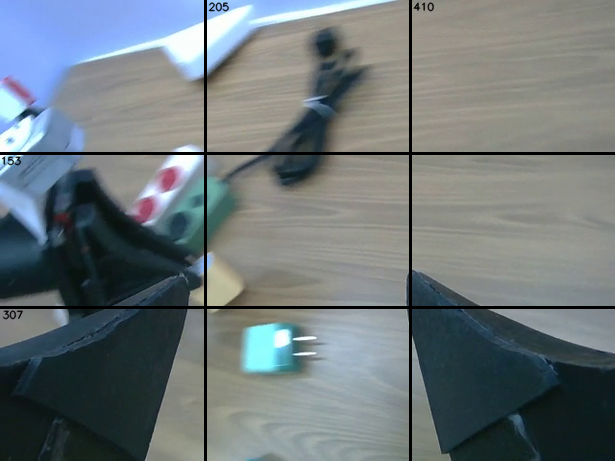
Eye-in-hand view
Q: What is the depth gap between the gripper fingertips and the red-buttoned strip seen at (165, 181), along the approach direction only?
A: Approximately 0.261 m
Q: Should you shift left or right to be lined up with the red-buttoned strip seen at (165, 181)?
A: Left
